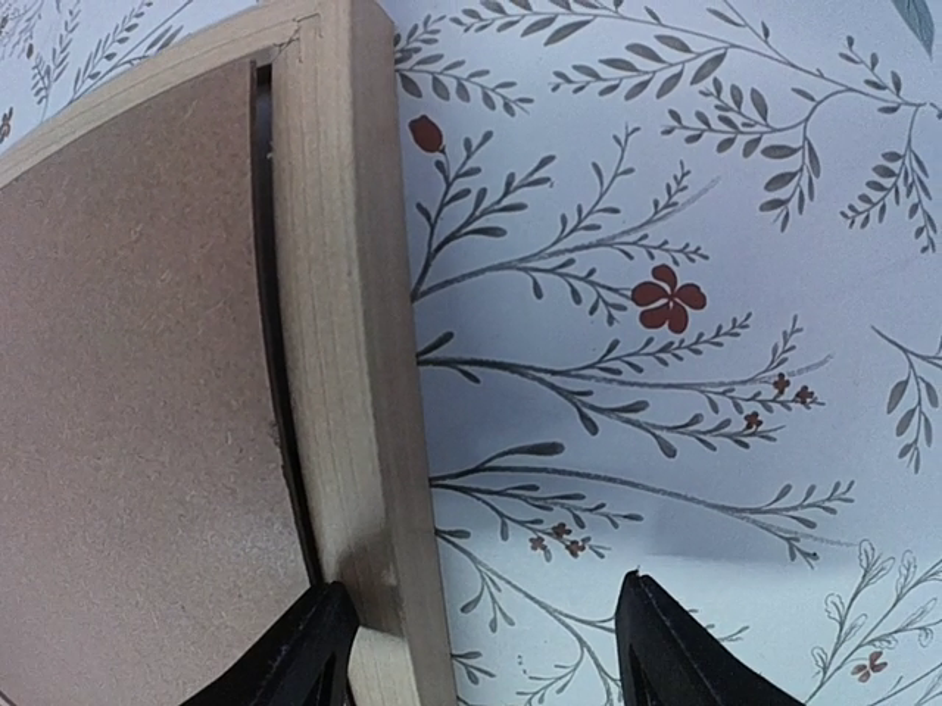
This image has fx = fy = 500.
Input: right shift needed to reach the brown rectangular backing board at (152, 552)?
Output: No.
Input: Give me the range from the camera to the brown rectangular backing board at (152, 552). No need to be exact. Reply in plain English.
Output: The camera sees the brown rectangular backing board at (152, 552) at a depth of 102 millimeters.
